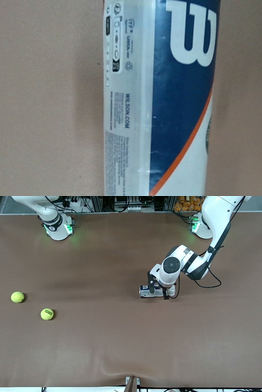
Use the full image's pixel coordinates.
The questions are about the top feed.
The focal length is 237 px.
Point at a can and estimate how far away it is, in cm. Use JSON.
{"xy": [161, 103], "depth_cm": 12.8}
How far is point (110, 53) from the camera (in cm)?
13.3
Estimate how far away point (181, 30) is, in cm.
12.1
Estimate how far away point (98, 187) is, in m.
0.21
